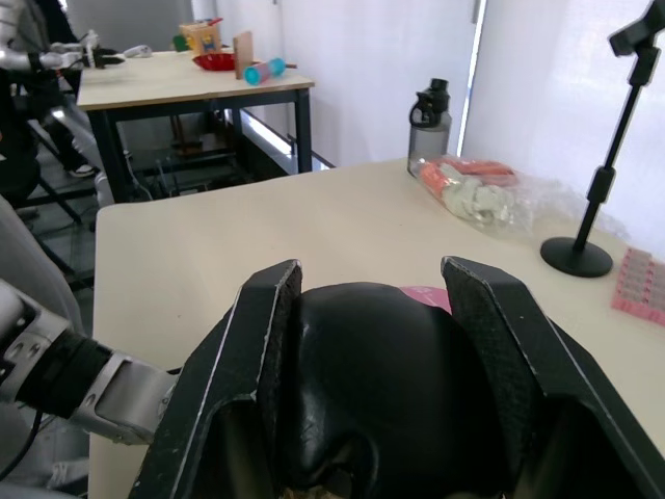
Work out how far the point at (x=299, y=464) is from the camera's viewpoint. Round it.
0.06 metres

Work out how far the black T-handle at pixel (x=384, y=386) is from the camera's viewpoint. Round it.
0.07 metres

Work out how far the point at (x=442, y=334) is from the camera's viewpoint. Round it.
0.08 metres

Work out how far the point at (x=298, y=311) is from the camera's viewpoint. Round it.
0.08 metres

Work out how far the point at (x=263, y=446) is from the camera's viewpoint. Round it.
0.06 metres

